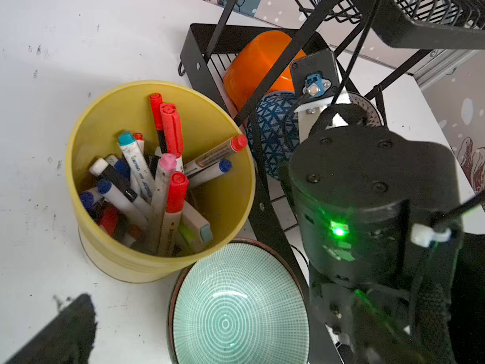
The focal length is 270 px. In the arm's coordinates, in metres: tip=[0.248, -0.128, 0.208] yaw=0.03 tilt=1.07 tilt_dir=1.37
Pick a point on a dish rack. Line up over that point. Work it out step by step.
Dish rack: pixel (449, 36)
Going straight down, the gripper lands at: (133, 322)
Error right in the picture: about 0.162 m
Error up in the picture: about 0.161 m
Picture right, in the arm's axes = (cos(yaw), sin(yaw)) = (cos(0.03), sin(0.03)) = (1.000, 0.030)
Picture up, in the arm's axes = (-sin(yaw), cos(yaw)) = (-0.030, 1.000)
Move = error right * picture right + error up * picture up = 0.162 * (1.000, 0.030) + 0.161 * (-0.030, 1.000) = (0.157, 0.166) m
Target = tip + move = (0.248, -0.128) + (0.157, 0.166) = (0.405, 0.038) m
Length of the move = sqrt(0.157^2 + 0.166^2) = 0.228 m
Lined up before moving (within 0.02 m)? 0.228 >= 0.02, so no
